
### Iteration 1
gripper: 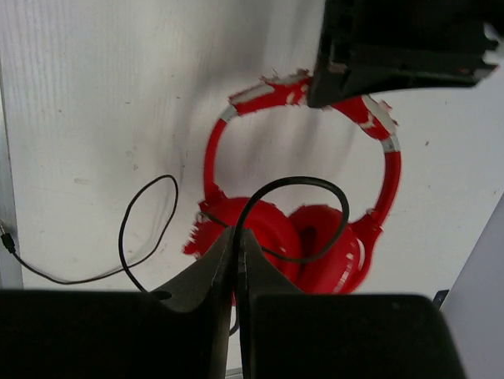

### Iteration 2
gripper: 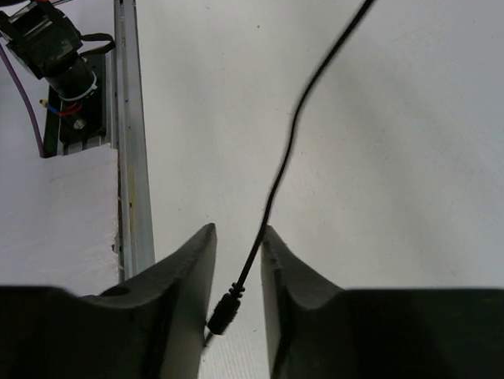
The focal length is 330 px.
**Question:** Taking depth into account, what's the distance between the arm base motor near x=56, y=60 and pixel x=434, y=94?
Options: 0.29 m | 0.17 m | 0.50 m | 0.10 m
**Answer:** 0.50 m

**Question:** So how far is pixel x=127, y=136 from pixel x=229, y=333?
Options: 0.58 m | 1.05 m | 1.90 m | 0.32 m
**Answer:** 0.32 m

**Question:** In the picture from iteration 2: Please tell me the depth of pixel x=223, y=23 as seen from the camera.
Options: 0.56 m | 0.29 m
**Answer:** 0.56 m

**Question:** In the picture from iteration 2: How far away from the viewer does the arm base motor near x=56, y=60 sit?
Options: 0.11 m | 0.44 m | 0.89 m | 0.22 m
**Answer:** 0.44 m

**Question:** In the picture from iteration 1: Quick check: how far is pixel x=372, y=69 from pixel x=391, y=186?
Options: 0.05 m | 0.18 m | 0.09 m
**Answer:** 0.09 m

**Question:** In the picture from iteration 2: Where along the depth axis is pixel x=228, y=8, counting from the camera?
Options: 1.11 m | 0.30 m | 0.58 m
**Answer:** 0.58 m

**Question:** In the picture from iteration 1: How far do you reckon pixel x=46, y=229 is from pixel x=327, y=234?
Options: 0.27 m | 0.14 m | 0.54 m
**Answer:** 0.27 m

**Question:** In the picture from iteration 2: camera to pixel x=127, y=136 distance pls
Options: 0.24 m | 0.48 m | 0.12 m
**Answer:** 0.48 m

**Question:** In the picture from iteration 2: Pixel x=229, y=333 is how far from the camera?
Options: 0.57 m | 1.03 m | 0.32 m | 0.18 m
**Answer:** 0.32 m

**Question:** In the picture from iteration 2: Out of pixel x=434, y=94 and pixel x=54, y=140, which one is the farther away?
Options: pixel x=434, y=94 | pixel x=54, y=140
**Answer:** pixel x=54, y=140

